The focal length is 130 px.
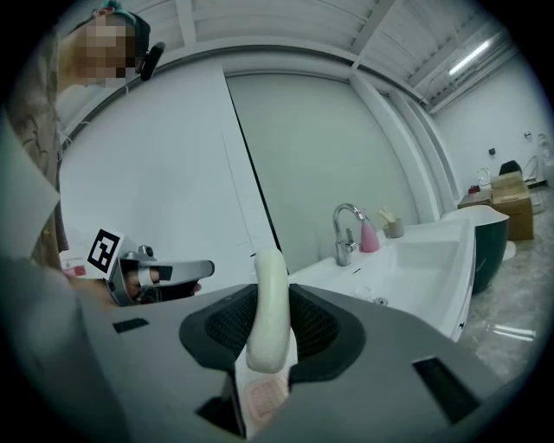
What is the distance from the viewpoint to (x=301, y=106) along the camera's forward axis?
91.6 cm

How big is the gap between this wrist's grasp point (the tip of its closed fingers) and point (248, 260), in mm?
447

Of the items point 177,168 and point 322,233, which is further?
point 322,233

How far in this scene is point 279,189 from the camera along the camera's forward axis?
740 millimetres

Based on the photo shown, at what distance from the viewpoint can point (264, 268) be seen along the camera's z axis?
0.323 ft

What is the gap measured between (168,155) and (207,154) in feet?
0.744

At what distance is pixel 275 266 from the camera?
0.326 ft

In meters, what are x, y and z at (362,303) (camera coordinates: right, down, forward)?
(0.047, 0.046, 0.058)

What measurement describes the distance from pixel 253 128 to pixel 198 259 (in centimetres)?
86.4

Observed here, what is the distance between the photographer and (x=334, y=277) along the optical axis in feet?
1.556

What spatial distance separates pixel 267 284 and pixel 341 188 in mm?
906

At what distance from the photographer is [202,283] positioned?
47.3 cm

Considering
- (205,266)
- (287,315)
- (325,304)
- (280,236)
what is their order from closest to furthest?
(325,304) → (287,315) → (205,266) → (280,236)

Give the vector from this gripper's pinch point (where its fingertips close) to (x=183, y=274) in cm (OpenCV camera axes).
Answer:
(-11.7, 1.9, 3.5)

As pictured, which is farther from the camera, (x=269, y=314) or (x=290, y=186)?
(x=290, y=186)

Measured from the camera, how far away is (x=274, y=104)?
868 mm

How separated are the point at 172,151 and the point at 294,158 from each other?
0.712 m

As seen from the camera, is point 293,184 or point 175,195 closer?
point 175,195

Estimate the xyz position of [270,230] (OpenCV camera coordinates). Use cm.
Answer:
(-3.1, 4.6, 55.4)

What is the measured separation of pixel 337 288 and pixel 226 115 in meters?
1.021

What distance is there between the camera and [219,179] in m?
0.548

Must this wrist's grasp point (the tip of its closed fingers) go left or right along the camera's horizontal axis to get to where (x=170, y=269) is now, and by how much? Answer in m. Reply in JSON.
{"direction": "left", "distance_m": 0.130}

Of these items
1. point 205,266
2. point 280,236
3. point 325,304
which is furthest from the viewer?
point 280,236

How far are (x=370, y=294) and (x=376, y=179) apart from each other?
0.988 m

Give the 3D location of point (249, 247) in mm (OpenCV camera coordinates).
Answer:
(-116, 113, 531)

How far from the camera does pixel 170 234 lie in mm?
479

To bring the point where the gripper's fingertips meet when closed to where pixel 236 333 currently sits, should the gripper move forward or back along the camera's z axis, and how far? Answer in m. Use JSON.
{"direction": "back", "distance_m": 0.041}
